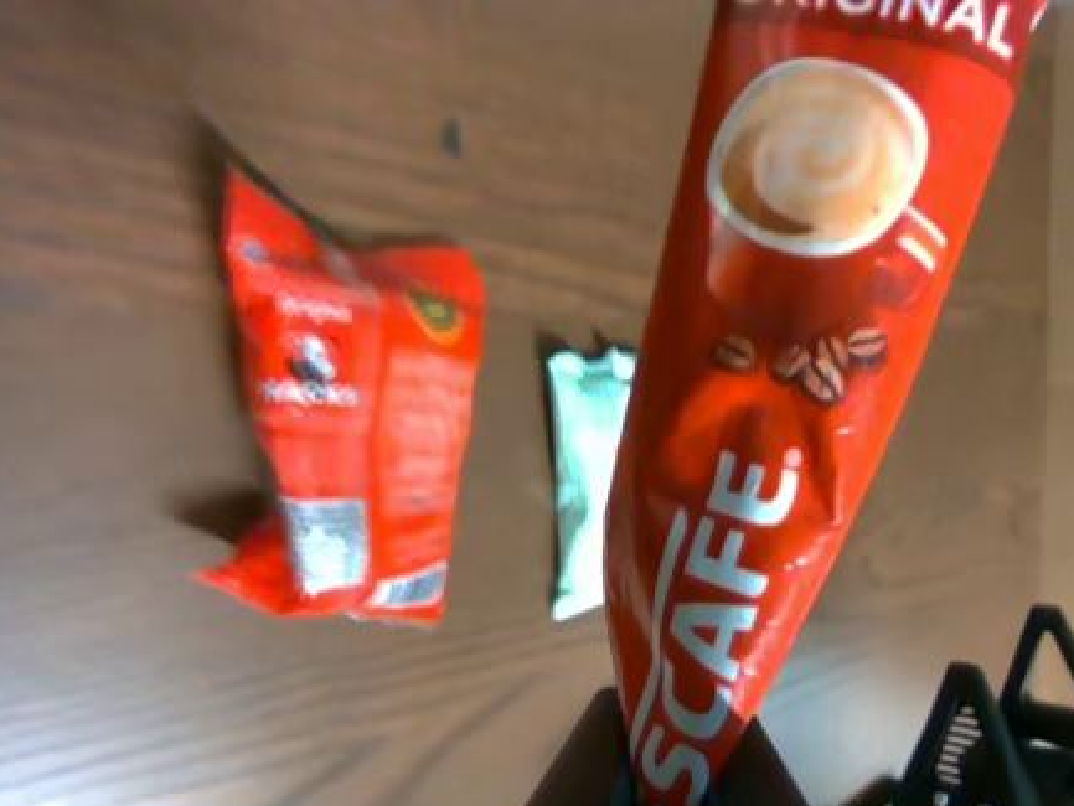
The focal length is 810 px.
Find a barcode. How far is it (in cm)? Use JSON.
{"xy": [328, 529], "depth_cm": 27.1}
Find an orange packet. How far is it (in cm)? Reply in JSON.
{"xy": [856, 88], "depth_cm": 6.5}
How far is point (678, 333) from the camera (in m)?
0.073
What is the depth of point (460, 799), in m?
0.375
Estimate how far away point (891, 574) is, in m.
0.666
